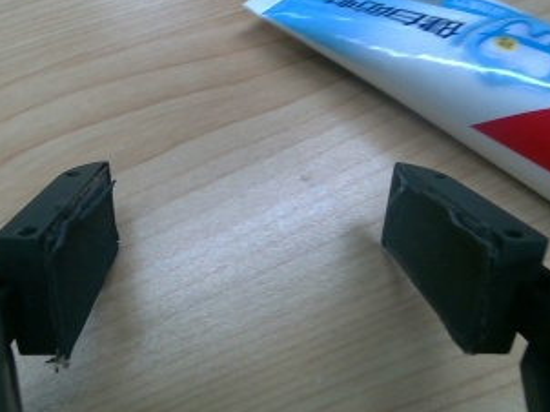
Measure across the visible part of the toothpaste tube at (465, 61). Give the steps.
True span ≈ 3.8 cm
Opposite edges: (429, 119), (501, 5)
Apparent span = √((501 − 429)² + (119 − 5)²) = 135 px
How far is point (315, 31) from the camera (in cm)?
12.0
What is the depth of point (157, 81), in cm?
12.8
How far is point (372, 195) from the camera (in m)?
0.11
